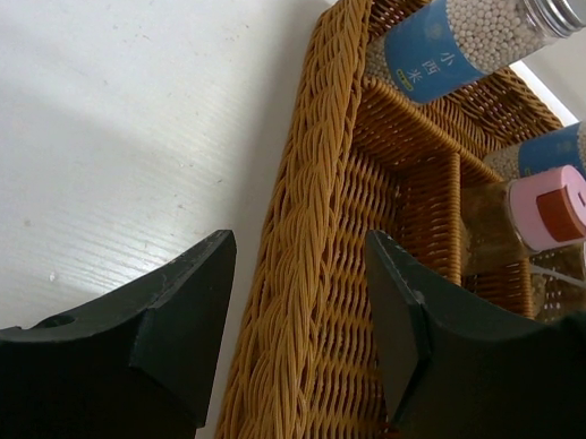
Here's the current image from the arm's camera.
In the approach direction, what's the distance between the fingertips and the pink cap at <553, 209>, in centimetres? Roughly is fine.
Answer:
7 cm
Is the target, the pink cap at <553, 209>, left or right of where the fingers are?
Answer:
right
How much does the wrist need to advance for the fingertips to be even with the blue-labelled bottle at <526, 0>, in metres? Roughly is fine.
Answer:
0.14 m
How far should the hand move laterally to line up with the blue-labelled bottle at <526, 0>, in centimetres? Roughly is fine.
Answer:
right 12 cm
